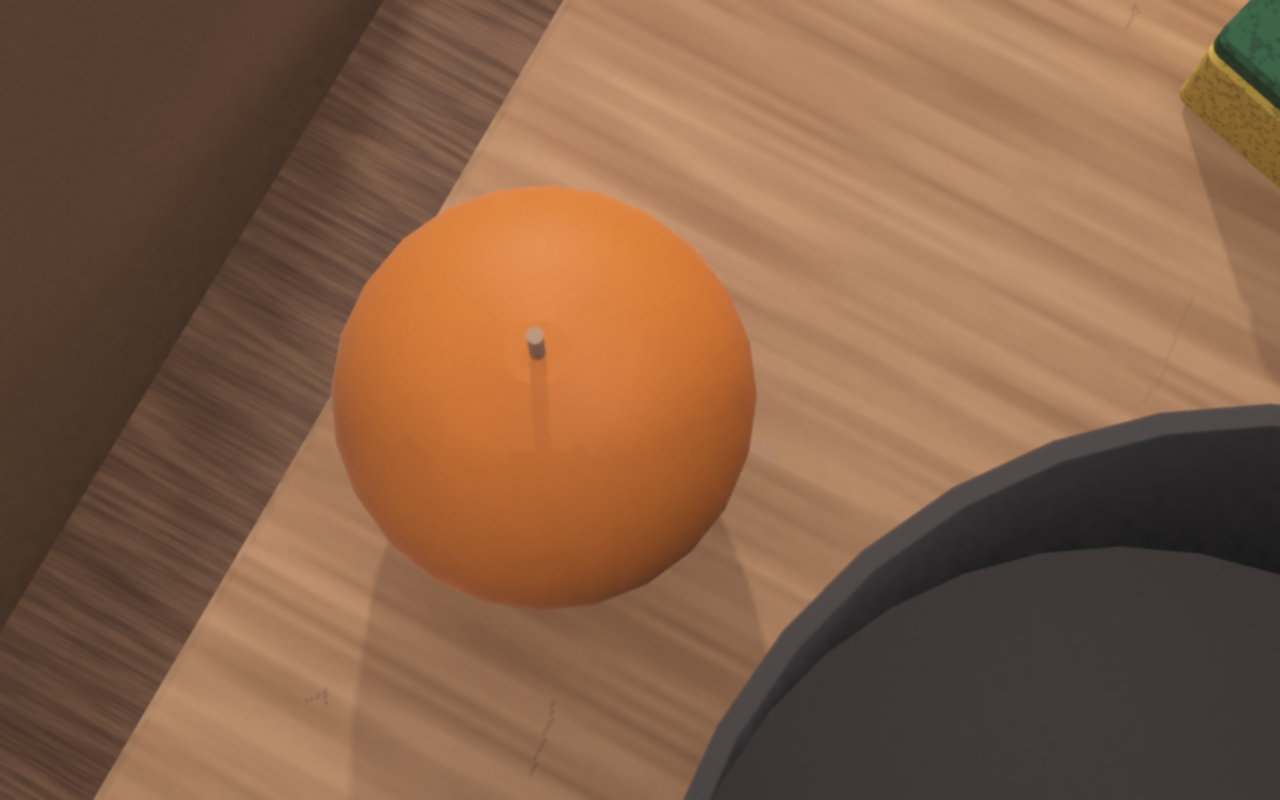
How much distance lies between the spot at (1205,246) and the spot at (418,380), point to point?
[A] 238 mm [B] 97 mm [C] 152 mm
[C] 152 mm

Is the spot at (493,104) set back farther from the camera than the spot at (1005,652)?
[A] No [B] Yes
[B] Yes

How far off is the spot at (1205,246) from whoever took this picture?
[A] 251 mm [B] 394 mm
[B] 394 mm

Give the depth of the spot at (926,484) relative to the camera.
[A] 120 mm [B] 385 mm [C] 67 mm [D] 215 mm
[B] 385 mm

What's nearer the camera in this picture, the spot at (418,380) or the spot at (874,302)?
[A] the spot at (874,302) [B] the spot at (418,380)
[B] the spot at (418,380)

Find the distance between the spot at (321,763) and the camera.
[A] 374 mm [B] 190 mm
[A] 374 mm

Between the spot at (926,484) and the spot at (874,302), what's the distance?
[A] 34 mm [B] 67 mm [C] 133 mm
[A] 34 mm

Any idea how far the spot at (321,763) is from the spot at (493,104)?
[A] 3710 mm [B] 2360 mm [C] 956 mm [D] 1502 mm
[C] 956 mm

